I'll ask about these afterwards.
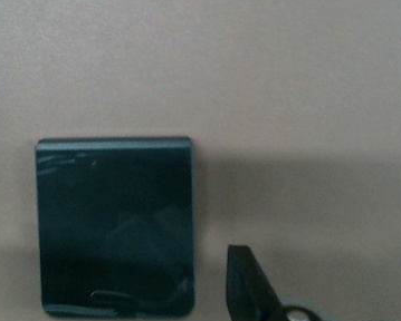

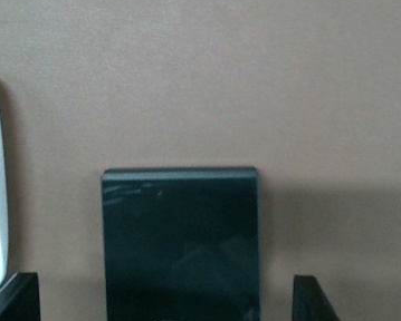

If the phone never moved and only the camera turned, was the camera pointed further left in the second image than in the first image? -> Yes.
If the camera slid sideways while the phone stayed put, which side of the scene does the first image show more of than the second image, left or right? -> Right.
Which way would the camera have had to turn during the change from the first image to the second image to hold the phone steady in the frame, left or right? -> Right.
